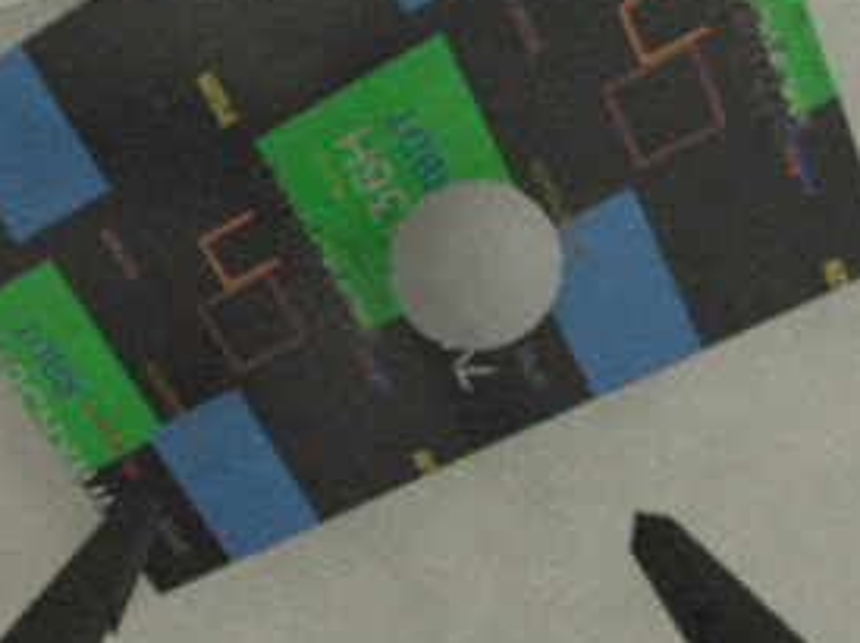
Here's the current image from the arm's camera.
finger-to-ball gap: 0.06 m
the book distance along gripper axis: 0.09 m
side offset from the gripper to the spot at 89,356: 0.08 m left
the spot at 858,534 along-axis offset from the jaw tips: 0.10 m
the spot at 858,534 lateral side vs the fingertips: right
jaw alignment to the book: 0.00 m left; 0.07 m up
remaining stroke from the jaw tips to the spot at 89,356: 0.09 m
